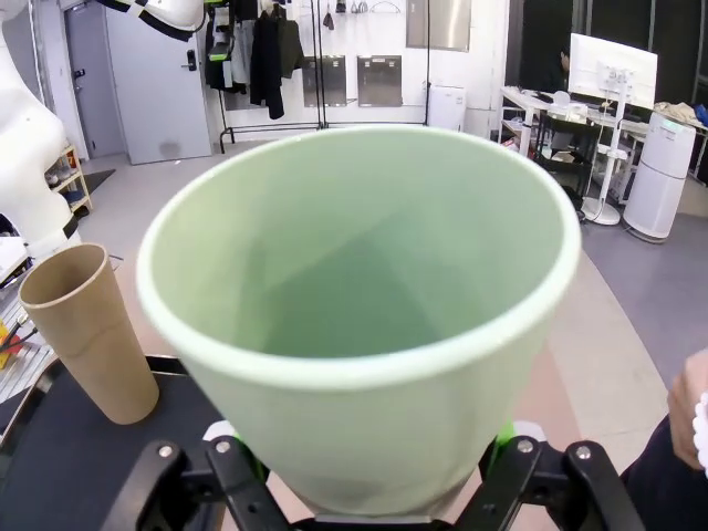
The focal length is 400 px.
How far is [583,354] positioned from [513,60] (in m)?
3.266

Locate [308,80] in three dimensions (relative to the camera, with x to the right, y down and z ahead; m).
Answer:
(-0.470, -1.967, 3.591)

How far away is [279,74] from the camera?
330.6 centimetres

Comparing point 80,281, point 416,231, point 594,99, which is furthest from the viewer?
point 594,99

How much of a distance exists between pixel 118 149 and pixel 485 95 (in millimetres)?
4310

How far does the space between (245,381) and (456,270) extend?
0.074 meters

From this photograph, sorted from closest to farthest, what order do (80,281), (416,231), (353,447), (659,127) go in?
(353,447), (416,231), (80,281), (659,127)

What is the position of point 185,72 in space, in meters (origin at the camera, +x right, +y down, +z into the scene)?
(-1.632, -1.971, 3.203)

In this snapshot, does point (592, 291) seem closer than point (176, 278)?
No

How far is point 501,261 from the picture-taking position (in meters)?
0.094

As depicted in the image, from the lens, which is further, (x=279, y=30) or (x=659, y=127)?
(x=279, y=30)

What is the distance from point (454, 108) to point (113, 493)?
3.834m

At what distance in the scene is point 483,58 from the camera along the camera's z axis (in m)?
3.376

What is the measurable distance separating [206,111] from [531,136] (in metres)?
2.948

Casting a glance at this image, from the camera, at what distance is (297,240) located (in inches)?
4.42

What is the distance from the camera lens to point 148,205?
2899mm

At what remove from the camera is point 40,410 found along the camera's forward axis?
31.8 centimetres

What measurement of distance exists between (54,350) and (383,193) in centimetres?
29.5

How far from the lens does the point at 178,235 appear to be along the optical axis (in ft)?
0.265

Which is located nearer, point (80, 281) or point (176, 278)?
point (176, 278)

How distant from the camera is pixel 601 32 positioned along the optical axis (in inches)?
118.88

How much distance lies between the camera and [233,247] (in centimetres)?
9.9

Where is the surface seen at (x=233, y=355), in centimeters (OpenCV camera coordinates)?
(-1.7, 1.1, 5.3)
